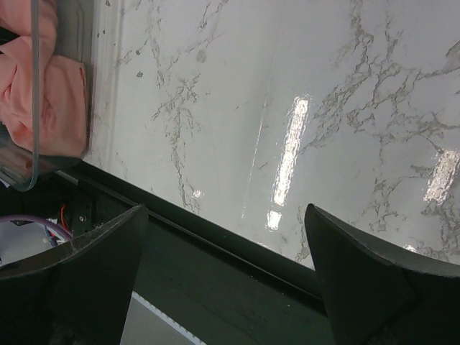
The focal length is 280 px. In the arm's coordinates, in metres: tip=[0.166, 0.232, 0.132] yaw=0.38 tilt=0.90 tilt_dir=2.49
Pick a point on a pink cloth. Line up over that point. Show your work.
Pink cloth: at (62, 90)
Spot straight below the gripper: (299, 181)
Offset right in the image ≈ -0.298 m
Offset up in the image ≈ 0.103 m
Image right, in the arm's axes = (cos(yaw), sin(yaw)) = (cos(0.38), sin(0.38)) = (0.929, 0.371)
Image up, in the arm's axes = (-sin(yaw), cos(yaw)) = (-0.371, 0.929)
Move = offset right × image right + offset up × image up = -0.298 × (0.929, 0.371) + 0.103 × (-0.371, 0.929) = (-0.315, -0.015) m
Target = tip + move = (0.166, 0.232) + (-0.315, -0.015) = (-0.149, 0.217) m
Distance to move = √((-0.315)² + (-0.015)²) = 0.315 m
Already lined up (within 0.02 m)? 0.315 ≥ 0.02, so no
